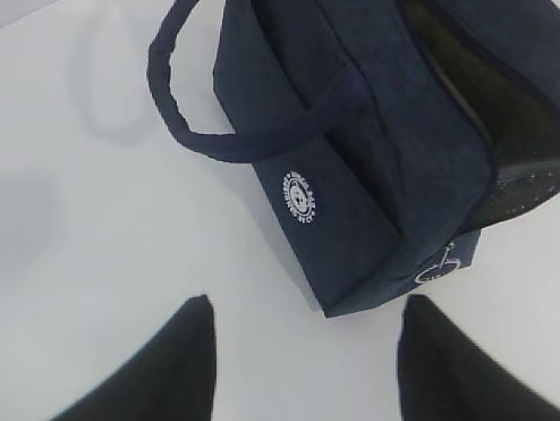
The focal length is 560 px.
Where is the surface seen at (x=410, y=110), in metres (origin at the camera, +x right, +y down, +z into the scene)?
(0.050, -0.038, 0.211)

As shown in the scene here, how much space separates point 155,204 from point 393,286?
19.4cm

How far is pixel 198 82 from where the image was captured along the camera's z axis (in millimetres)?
447

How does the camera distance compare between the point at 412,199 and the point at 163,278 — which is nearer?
the point at 412,199

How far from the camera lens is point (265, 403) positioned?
35.4 centimetres

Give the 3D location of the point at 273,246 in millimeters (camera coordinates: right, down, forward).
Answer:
(-4, 26, 396)

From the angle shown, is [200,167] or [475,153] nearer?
[475,153]

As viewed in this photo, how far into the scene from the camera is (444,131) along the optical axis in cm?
20.9

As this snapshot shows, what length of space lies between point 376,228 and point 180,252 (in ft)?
0.58

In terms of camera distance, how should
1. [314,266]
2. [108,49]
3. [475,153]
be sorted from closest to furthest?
[475,153]
[314,266]
[108,49]

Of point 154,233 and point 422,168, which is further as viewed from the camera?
point 154,233

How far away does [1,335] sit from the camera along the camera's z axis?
1.193ft

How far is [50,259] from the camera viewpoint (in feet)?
1.26

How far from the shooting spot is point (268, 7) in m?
0.27

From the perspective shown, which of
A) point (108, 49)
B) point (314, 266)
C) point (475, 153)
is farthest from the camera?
point (108, 49)

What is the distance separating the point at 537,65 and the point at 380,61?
0.195 feet

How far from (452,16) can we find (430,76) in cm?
2.9

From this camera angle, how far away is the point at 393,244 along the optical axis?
0.25 metres

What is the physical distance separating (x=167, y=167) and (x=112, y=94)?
7.8 cm

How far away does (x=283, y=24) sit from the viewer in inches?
10.30

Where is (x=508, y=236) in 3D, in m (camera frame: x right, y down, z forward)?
(0.169, 0.019, 0.411)

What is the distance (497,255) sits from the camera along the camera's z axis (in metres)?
0.40

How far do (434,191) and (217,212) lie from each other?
213 millimetres
